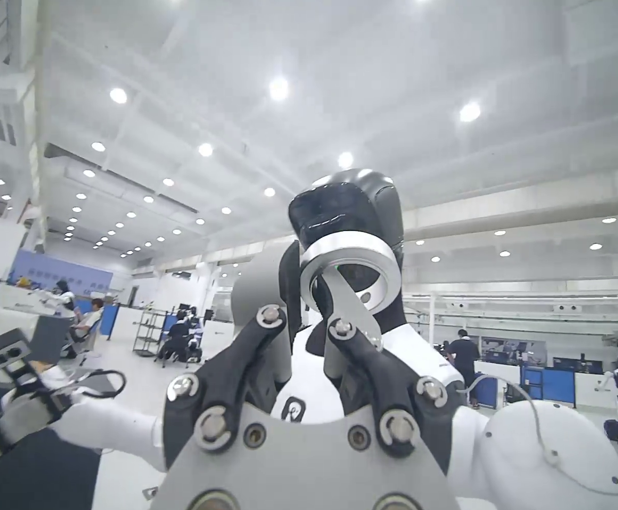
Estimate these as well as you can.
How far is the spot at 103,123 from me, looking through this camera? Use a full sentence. From the viewpoint of this photo, the spot at 103,123 is 16.2 feet away.
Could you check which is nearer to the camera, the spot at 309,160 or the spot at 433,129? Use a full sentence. Of the spot at 309,160 and the spot at 433,129, nearest the camera position is the spot at 433,129.
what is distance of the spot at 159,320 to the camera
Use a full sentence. The spot at 159,320 sits 18.8 feet from the camera.
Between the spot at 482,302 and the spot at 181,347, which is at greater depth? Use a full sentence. Between the spot at 482,302 and the spot at 181,347, the object deeper in the scene is the spot at 482,302.
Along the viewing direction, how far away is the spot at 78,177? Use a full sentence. Relative to the camera, the spot at 78,177 sits at a depth of 20.0 feet.
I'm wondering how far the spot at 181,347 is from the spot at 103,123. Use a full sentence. Measured in 3D, the distance from the spot at 103,123 to the spot at 181,347 is 16.5 feet.
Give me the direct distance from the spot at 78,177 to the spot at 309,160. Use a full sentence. In the real scene, the spot at 78,177 and the spot at 309,160 are separated by 19.9 feet, point to point.
